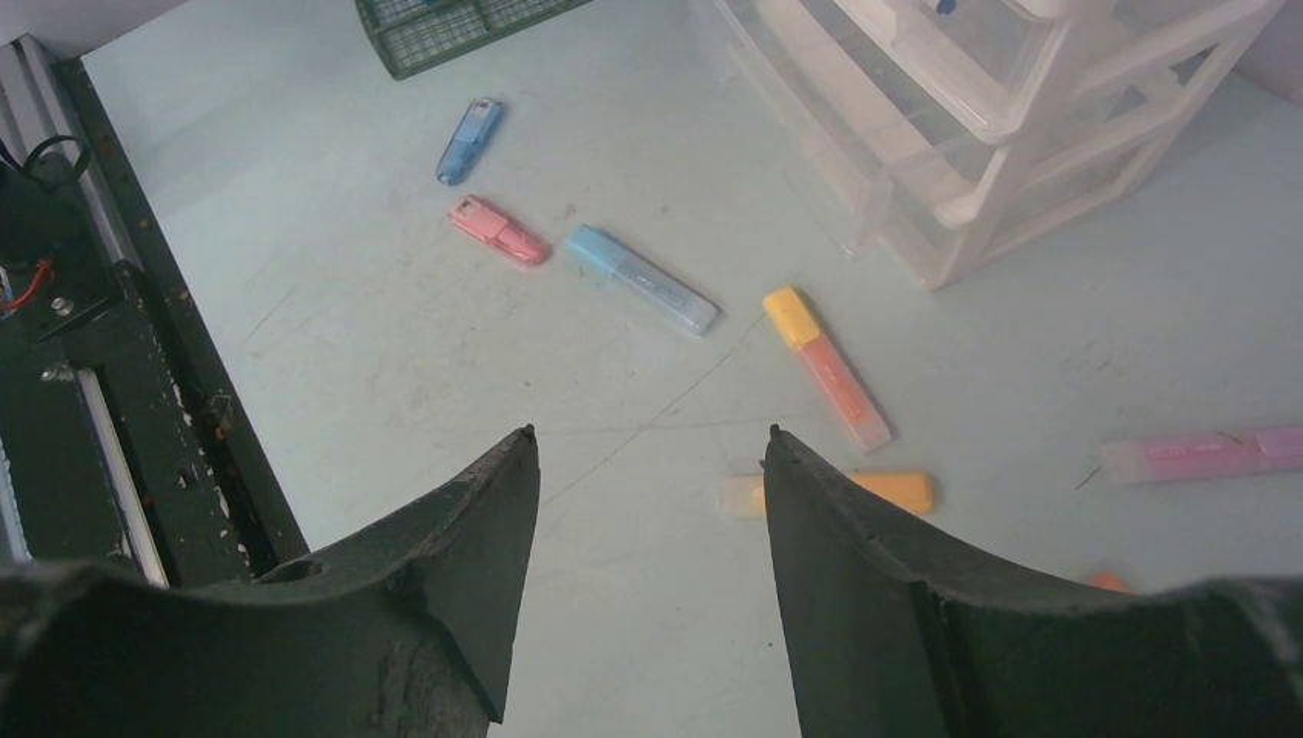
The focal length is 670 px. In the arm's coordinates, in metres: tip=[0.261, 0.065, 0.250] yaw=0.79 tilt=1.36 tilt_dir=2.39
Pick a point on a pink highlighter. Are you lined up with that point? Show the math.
Pink highlighter: pixel (497, 229)
Spot straight below the gripper: (702, 594)
Offset right in the picture ≈ -0.140 m
Offset up in the picture ≈ 0.251 m
Picture right, in the arm's axes = (cos(yaw), sin(yaw)) = (cos(0.79), sin(0.79)) = (0.704, 0.710)
Picture up, in the arm's axes = (-sin(yaw), cos(yaw)) = (-0.710, 0.704)
Move = offset right · picture right + offset up · picture up = -0.140 · (0.704, 0.710) + 0.251 · (-0.710, 0.704) = (-0.277, 0.077) m
Target = tip + move = (0.261, 0.065) + (-0.277, 0.077) = (-0.016, 0.142) m
Length of the move = √((-0.277)² + 0.077²) = 0.288 m
Lined up (within 0.02 m)? 0.288 ≥ 0.02, so no
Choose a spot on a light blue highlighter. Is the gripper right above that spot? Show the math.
Light blue highlighter: pixel (641, 279)
Spot straight below the gripper: (702, 594)
Offset right in the picture ≈ -0.034 m
Offset up in the picture ≈ 0.200 m
Picture right, in the arm's axes = (cos(yaw), sin(yaw)) = (cos(0.79), sin(0.79)) = (0.704, 0.710)
Picture up, in the arm's axes = (-sin(yaw), cos(yaw)) = (-0.710, 0.704)
Move = offset right · picture right + offset up · picture up = -0.034 · (0.704, 0.710) + 0.200 · (-0.710, 0.704) = (-0.166, 0.117) m
Target = tip + move = (0.261, 0.065) + (-0.166, 0.117) = (0.095, 0.182) m
Length of the move = √((-0.166)² + 0.117²) = 0.203 m
Lined up (within 0.02 m)? 0.203 ≥ 0.02, so no
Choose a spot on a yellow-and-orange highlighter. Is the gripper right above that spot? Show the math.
Yellow-and-orange highlighter: pixel (825, 369)
Spot straight below the gripper: (702, 594)
Offset right in the picture ≈ 0.078 m
Offset up in the picture ≈ 0.127 m
Picture right, in the arm's axes = (cos(yaw), sin(yaw)) = (cos(0.79), sin(0.79)) = (0.704, 0.710)
Picture up, in the arm's axes = (-sin(yaw), cos(yaw)) = (-0.710, 0.704)
Move = offset right · picture right + offset up · picture up = 0.078 · (0.704, 0.710) + 0.127 · (-0.710, 0.704) = (-0.035, 0.145) m
Target = tip + move = (0.261, 0.065) + (-0.035, 0.145) = (0.226, 0.210) m
Length of the move = √((-0.035)² + 0.145²) = 0.149 m
Lined up (within 0.02 m)? 0.149 ≥ 0.02, so no
